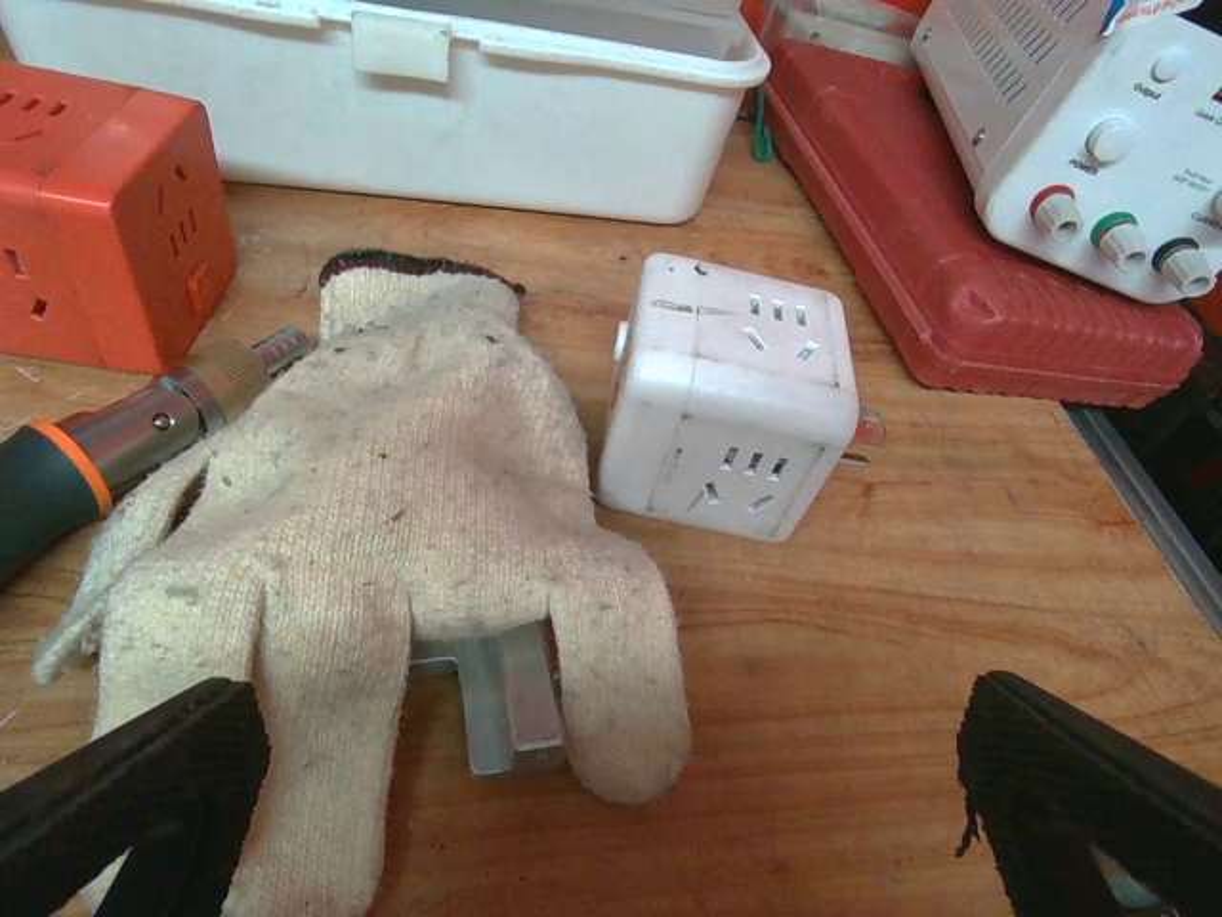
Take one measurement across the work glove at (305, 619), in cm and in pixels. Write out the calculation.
Real size ≈ 11.2 cm
Edge pixels: (96, 722), (587, 482)
Size in the image = sqrt((587 - 96)^2 + (722 - 482)^2) = 547 px
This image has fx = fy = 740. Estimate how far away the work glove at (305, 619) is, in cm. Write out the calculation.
Distance from the camera = focal length * real size / size in the image = 740 * 11.2 / 547 = 15.2 cm
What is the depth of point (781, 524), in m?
0.206
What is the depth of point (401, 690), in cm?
15.1
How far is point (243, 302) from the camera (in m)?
0.242
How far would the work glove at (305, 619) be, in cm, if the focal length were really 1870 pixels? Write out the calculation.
Distance from the camera = focal length * real size / size in the image = 1870 * 11.2 / 547 = 38.3 cm
